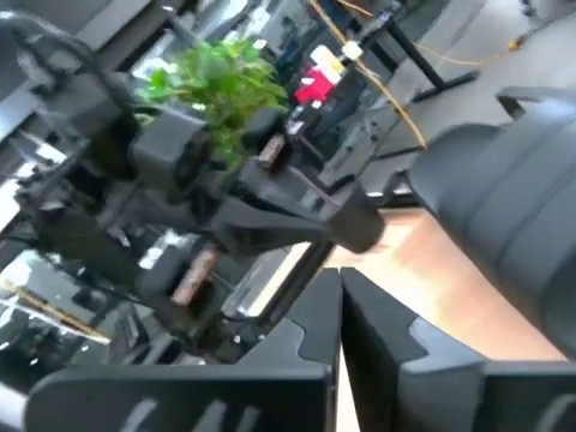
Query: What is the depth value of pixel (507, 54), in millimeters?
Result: 2883 millimeters.
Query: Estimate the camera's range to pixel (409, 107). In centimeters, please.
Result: 374.0 centimeters.
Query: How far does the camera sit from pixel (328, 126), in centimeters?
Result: 393.7 centimeters.
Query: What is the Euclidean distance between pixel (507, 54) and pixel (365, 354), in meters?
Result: 3.495 meters.
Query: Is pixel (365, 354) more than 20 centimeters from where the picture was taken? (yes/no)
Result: No.
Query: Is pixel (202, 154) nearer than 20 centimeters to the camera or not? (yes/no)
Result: No.
